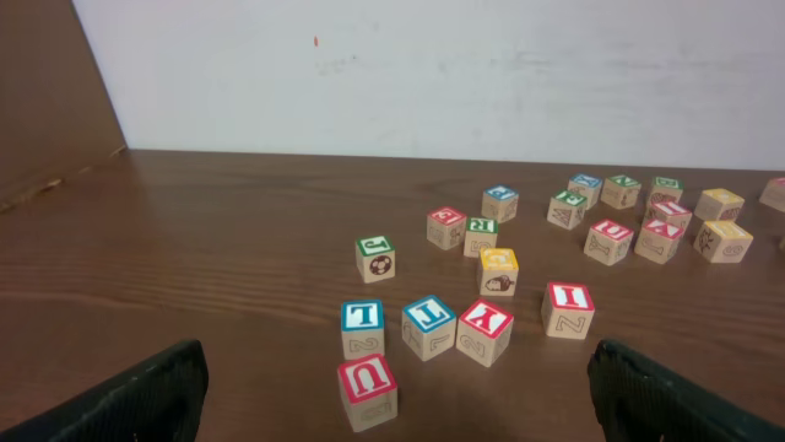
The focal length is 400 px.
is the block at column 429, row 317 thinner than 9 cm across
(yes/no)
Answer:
Yes.
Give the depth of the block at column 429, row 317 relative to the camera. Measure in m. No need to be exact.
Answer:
0.29 m.
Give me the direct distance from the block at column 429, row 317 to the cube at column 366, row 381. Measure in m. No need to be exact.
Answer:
0.07 m.
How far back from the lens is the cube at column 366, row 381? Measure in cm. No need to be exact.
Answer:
24 cm.
